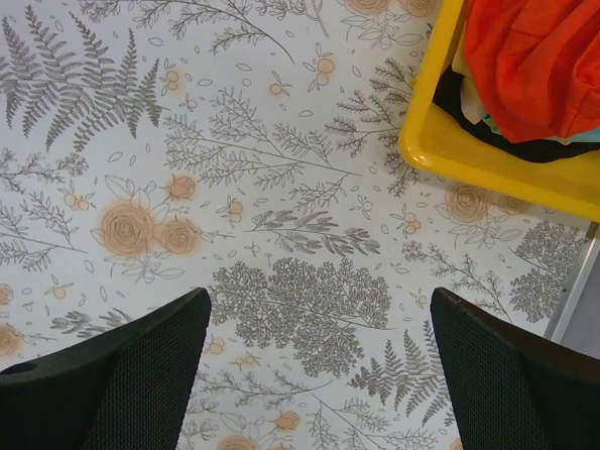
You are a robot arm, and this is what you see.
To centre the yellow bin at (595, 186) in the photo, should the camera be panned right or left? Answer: right
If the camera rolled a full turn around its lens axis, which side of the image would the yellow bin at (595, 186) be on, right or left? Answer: right
